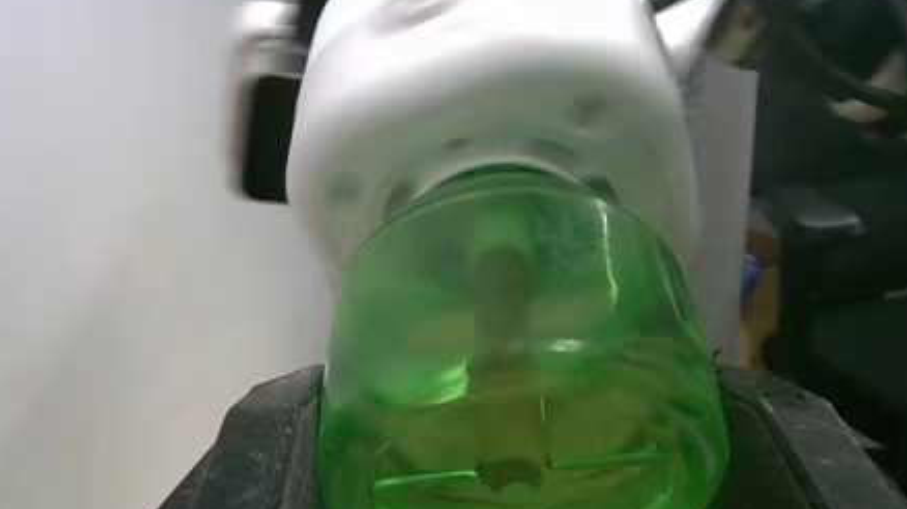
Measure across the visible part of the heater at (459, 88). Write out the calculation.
Real size ≈ 4.8 cm
Edge pixels: (300, 93), (677, 82)
Size in pixels = √((677 − 300)² + (93 − 82)²) = 377 px
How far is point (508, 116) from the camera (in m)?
0.10
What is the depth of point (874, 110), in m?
0.27
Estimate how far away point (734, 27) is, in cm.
25.9
